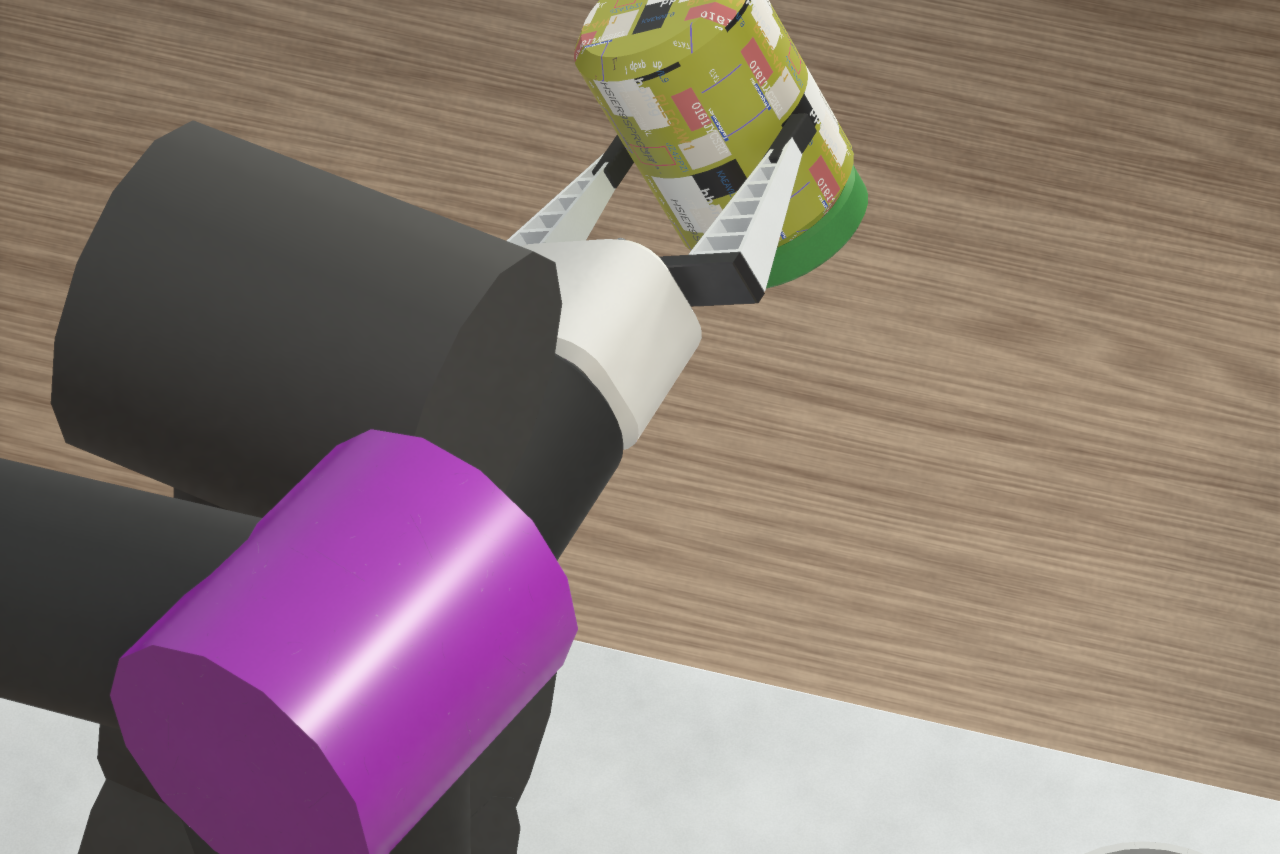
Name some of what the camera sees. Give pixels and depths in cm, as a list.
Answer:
- jar (720, 117): 149.6 cm

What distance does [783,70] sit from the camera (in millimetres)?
1507

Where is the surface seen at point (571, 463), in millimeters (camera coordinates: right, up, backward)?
(-22, -12, -1415)

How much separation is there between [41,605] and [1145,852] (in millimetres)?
556

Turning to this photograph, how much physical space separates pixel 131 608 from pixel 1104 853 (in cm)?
54.2

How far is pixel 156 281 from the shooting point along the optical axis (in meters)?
1.203

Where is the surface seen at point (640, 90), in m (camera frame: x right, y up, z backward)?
(0.000, 0.116, -1.491)

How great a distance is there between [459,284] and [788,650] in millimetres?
1505

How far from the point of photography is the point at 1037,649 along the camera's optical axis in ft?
8.823

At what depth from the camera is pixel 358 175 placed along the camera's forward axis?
294.5cm

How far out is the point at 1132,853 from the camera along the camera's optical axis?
149.6 centimetres

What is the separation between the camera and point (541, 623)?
1.041 meters

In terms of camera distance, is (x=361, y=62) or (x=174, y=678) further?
(x=361, y=62)

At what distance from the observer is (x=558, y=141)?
9.757 ft

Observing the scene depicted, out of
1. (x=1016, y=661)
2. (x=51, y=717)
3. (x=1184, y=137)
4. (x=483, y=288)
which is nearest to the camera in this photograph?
(x=483, y=288)

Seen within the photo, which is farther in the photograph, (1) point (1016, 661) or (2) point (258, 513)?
(1) point (1016, 661)

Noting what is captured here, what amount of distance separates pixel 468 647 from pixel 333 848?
0.057m

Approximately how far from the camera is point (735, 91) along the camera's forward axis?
1494 millimetres
